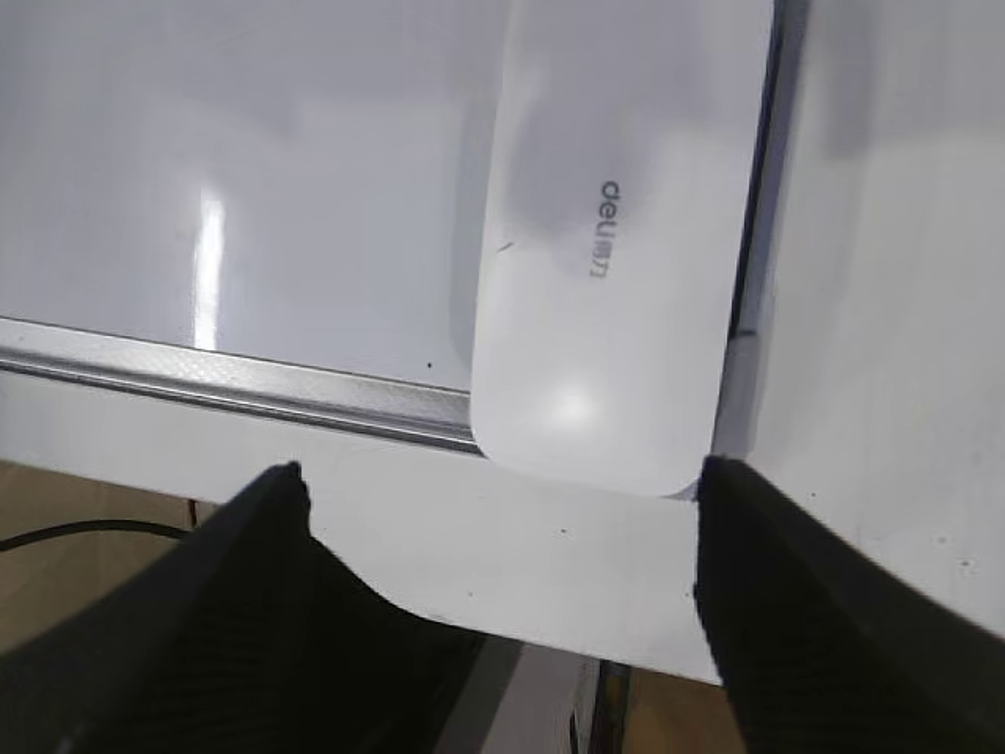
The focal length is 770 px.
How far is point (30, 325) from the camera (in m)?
0.267
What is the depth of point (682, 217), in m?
0.180
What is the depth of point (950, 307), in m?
0.208
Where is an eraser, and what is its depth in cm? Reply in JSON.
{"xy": [621, 236], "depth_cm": 18.3}
